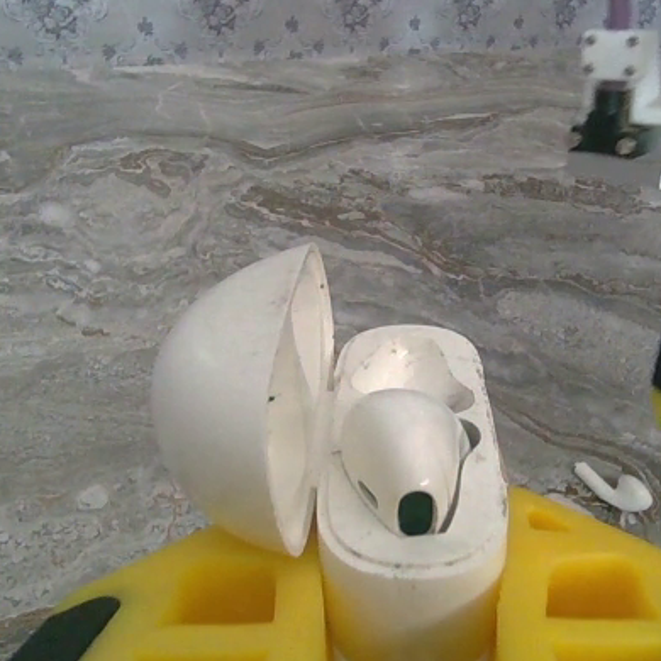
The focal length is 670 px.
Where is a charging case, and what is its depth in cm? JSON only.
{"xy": [412, 600], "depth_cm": 6.3}
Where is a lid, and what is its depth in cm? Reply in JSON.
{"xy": [236, 400], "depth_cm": 6.5}
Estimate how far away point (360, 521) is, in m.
0.067
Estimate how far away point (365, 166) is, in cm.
43.3
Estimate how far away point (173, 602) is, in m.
0.064
